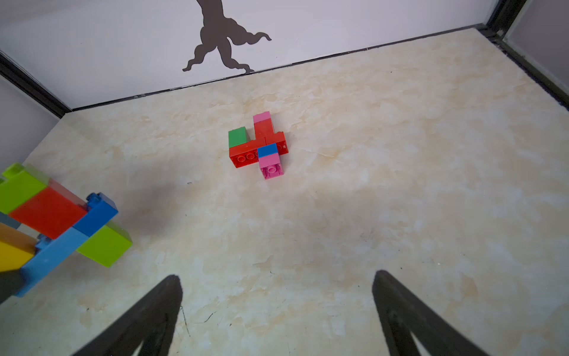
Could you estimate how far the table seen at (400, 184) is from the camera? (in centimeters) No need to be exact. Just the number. 27
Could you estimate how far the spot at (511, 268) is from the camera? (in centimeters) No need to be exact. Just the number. 20
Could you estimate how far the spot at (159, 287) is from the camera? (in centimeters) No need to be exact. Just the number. 8
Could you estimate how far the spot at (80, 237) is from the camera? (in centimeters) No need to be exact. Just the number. 20
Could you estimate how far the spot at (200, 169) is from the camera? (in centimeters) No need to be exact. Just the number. 37
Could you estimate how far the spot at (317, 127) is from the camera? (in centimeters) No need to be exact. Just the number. 36
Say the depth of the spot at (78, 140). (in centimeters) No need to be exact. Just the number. 53
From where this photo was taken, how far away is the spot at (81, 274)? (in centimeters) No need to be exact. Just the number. 31
